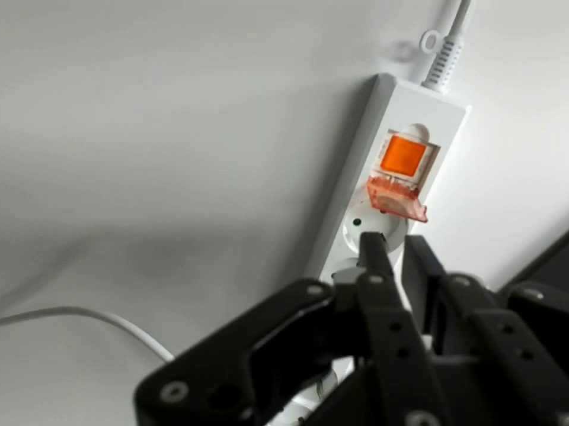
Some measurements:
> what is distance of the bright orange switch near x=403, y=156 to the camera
Roughly 25.0 centimeters from the viewpoint.
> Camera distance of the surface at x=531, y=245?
That's 30.9 centimeters.
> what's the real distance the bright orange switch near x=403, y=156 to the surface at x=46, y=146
It comes to 21.9 centimeters.
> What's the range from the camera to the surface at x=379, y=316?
I'd say 10.1 centimeters.
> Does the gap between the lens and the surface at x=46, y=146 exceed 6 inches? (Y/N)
Y
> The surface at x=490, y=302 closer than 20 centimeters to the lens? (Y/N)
Y
